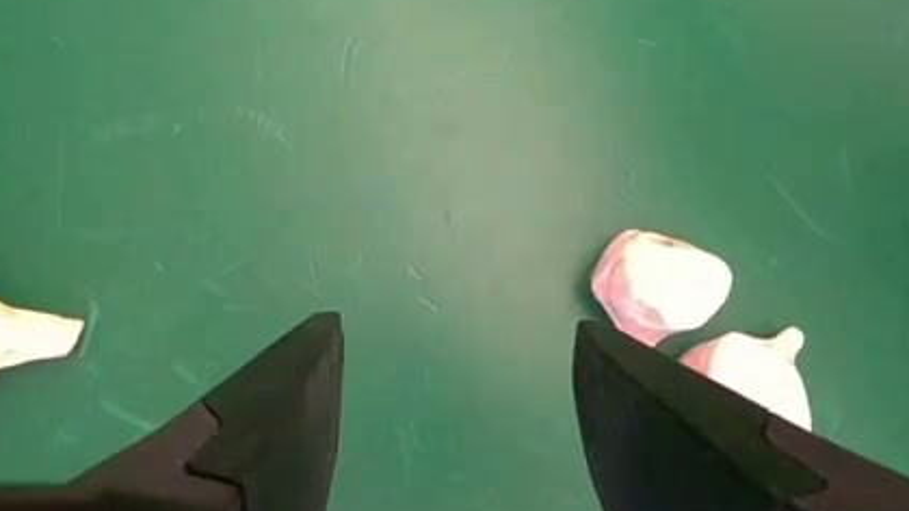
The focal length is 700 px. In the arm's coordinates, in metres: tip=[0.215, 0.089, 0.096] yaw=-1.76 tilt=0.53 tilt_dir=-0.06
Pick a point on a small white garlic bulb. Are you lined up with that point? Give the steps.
Small white garlic bulb: pixel (749, 362)
Where the gripper would land: (457, 340)
Offset right in the image ≈ 0.076 m
Offset up in the image ≈ -0.005 m
Image right, in the arm's axes = (cos(yaw), sin(yaw)) = (cos(-1.76), sin(-1.76)) = (-0.188, -0.982)
Image up, in the arm's axes = (-sin(yaw), cos(yaw)) = (0.982, -0.188)
Move = offset right * image right + offset up * image up = 0.076 * (-0.188, -0.982) + (-0.005) * (0.982, -0.188) = (-0.019, -0.074) m
Target = tip + move = (0.215, 0.089) + (-0.019, -0.074) = (0.196, 0.015) m
Length of the move = sqrt((-0.019)^2 + (-0.074)^2) = 0.076 m
Lined up (within 0.02 m)? 0.076 >= 0.02, so no
